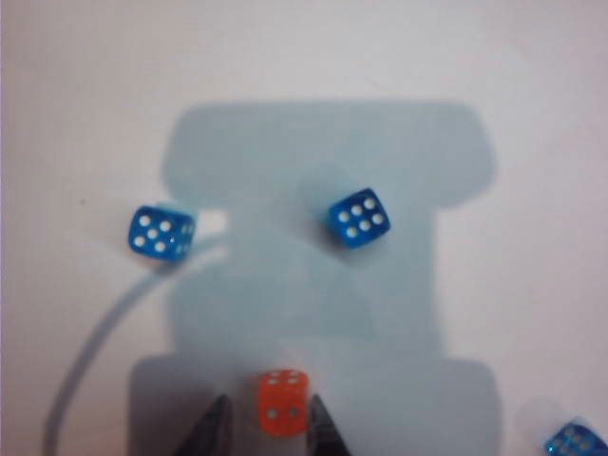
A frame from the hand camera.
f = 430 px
What lateral correction lines the TCP up with the blue dice at (357, 218)?
=> 0.020 m to the right
how far do the fingers have to go forward to get to the orange die
=> 0.005 m
Work out how far the blue dice at (357, 218) is from the camera's viewpoint.
=> 0.100 m
lateral offset of the orange die from the gripper fingers?
=> 0.003 m to the right
